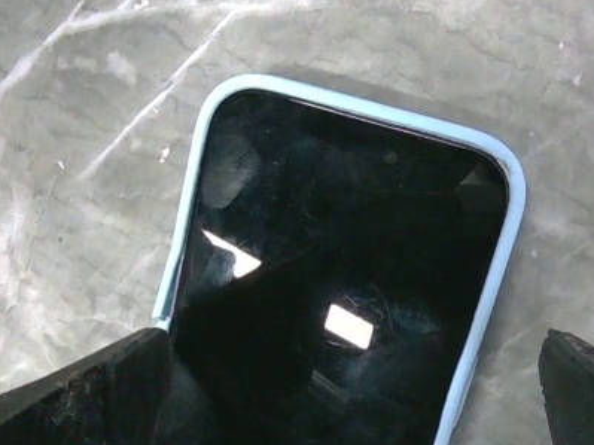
Using depth, how far is the spot at pixel 518,31 from the spot at pixel 515,240?
0.05 m
How far off is the spot at pixel 515,240 from whoever took this picture?
0.14 m
I want to know how far the spot at pixel 362,143 is from the camera.
0.14 m
Compared to the spot at pixel 191,307, how much farther from the lens is the spot at pixel 9,331?
0.03 m
Distance from the spot at pixel 218,319 to the spot at pixel 49,88?
0.07 m
What's the range from the camera to the spot at pixel 218,319?
0.16 m
Distance of the spot at pixel 49,88 from the lens?
0.17 m
Measure the spot at pixel 362,143 to the spot at pixel 191,307, straight line.
0.06 m
